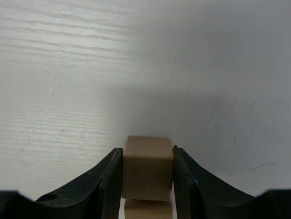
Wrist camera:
Of the spot at (272,187) and the tan wooden cube located at (148,172), the more distant from the viewpoint is the spot at (272,187).
From where the picture was taken, the spot at (80,32) is about 0.142 metres away.
The spot at (214,215) lies at a distance from the spot at (272,187) of about 0.144 metres.
The distance between the lens and the spot at (19,35) is 0.142 metres.
